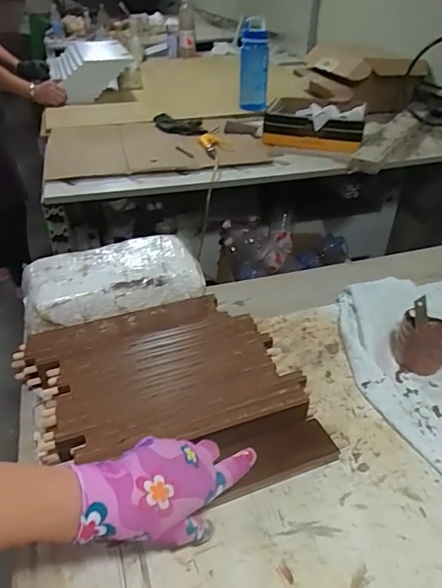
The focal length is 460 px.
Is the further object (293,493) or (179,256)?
(179,256)

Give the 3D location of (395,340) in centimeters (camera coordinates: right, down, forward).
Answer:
(24.8, 6.6, 65.5)

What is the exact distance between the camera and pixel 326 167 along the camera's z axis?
51.09 inches

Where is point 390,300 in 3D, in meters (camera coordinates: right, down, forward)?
(0.269, 0.010, 0.729)

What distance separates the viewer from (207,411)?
0.50m

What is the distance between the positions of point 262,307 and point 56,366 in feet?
1.14

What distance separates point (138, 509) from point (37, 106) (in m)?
2.11

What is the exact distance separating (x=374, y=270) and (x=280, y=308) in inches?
7.87

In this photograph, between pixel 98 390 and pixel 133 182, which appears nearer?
pixel 98 390

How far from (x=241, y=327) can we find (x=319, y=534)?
0.27m

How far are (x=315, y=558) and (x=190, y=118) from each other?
151.3 centimetres

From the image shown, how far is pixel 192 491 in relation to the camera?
1.257 ft

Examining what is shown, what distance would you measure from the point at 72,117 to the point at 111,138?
23.6 centimetres

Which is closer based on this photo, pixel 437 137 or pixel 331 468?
pixel 331 468

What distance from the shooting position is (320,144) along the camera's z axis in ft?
4.50

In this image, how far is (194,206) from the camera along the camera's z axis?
5.311 ft

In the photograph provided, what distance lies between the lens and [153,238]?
70.2 centimetres

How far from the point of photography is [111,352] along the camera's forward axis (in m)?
0.57

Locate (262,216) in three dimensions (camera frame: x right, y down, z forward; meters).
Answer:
(0.149, -0.284, 1.672)

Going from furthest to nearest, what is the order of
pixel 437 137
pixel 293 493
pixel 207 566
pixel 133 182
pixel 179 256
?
pixel 437 137 → pixel 133 182 → pixel 179 256 → pixel 293 493 → pixel 207 566

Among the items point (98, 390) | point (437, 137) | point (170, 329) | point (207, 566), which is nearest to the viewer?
point (207, 566)

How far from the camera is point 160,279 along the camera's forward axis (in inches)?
25.30

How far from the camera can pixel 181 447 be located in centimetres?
40.6
